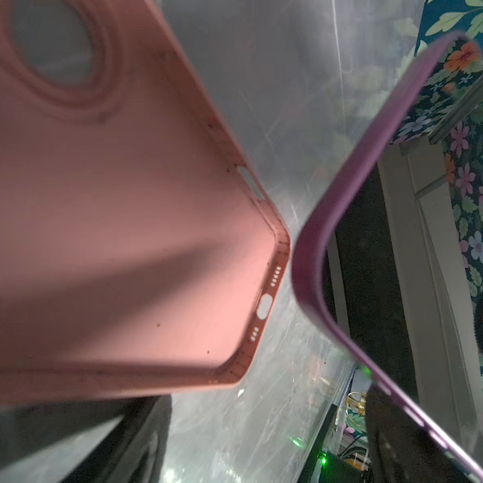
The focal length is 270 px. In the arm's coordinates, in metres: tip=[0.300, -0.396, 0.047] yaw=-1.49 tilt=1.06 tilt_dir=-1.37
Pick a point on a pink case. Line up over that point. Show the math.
Pink case: pixel (93, 245)
Where the gripper would land: (268, 400)
Gap right in the image ≈ -0.030 m
Gap up in the image ≈ 0.059 m
Image right, in the arm's axes = (cos(yaw), sin(yaw)) = (cos(-1.49), sin(-1.49)) = (0.081, -0.997)
Image up, in the arm's axes = (-sin(yaw), cos(yaw)) = (0.997, 0.081)
Move = gap right × image right + gap up × image up = -0.030 × (0.081, -0.997) + 0.059 × (0.997, 0.081) = (0.056, 0.035) m
New position = tip + move = (0.300, -0.396) + (0.056, 0.035) = (0.356, -0.361) m
Distance to move = √(0.056² + 0.035²) = 0.066 m
Already lined up (within 0.02 m)? 0.066 ≥ 0.02, so no
